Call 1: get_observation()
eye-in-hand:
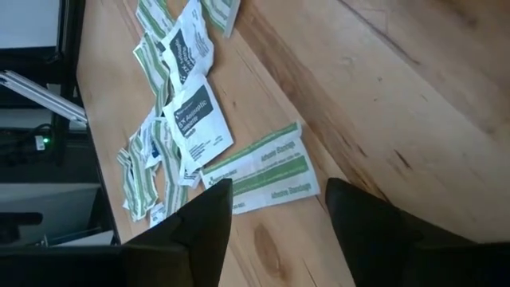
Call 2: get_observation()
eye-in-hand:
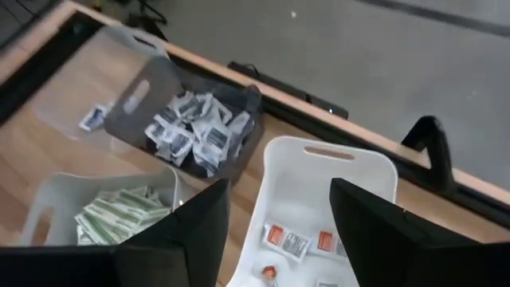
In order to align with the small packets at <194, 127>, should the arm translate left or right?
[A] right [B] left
[B] left
